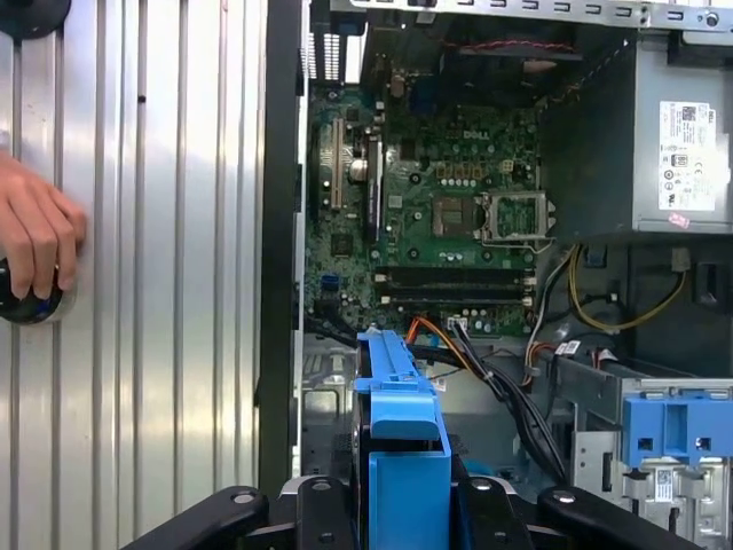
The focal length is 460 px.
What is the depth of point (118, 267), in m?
0.460
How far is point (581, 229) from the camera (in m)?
0.392
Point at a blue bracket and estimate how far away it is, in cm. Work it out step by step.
Location: (685, 426)
Opposite edges: (677, 397), (678, 460)
Span in the image = sqrt((678 - 677)**2 + (460 - 397)**2) = 63 px
Physical span ~ 4.4 cm
Depth = focal length * physical span / span in the image = 460 * 4.4 / 63 = 32.1 cm
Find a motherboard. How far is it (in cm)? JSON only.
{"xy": [428, 218], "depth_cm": 46.0}
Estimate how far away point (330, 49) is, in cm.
38.2
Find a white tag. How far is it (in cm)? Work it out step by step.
Location: (665, 474)
Opposite edges: (663, 469), (663, 501)
Span in the image = 501 - 469 = 32 px
Physical span ~ 2.4 cm
Depth = focal length * physical span / span in the image = 460 * 2.4 / 32 = 34.5 cm
